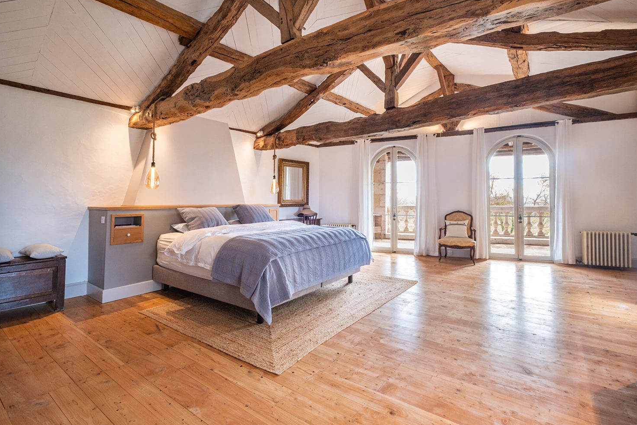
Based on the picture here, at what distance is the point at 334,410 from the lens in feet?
5.60

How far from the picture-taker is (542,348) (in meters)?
2.41

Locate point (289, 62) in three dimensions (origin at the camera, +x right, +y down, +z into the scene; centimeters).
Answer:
(-24, -128, 258)

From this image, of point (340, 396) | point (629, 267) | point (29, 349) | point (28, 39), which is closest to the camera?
point (340, 396)

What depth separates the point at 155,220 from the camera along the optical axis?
158 inches

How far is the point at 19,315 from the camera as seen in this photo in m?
3.12

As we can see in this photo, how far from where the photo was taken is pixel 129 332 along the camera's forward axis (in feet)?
8.92

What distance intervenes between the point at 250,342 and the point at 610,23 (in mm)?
5123

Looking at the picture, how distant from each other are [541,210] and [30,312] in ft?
25.7

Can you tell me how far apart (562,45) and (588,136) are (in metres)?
3.30

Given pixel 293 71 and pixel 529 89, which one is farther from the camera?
pixel 529 89

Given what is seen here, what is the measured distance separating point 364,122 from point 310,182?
3254mm

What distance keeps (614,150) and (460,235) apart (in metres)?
2.85

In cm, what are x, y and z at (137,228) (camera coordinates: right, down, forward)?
(-226, 20, 379)

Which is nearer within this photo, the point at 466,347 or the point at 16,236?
the point at 466,347

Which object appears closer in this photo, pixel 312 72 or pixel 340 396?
pixel 340 396

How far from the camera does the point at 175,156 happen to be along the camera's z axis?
4.47 meters

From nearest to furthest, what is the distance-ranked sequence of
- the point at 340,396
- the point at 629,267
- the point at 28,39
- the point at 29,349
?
the point at 340,396 < the point at 29,349 < the point at 28,39 < the point at 629,267

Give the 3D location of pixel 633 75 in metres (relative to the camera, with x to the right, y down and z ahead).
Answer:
(2.82, -1.22, 2.73)

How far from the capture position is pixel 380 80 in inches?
196

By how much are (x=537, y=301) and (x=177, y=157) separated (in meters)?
5.07

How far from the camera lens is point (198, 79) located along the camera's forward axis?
4252 millimetres

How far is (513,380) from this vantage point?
198 centimetres
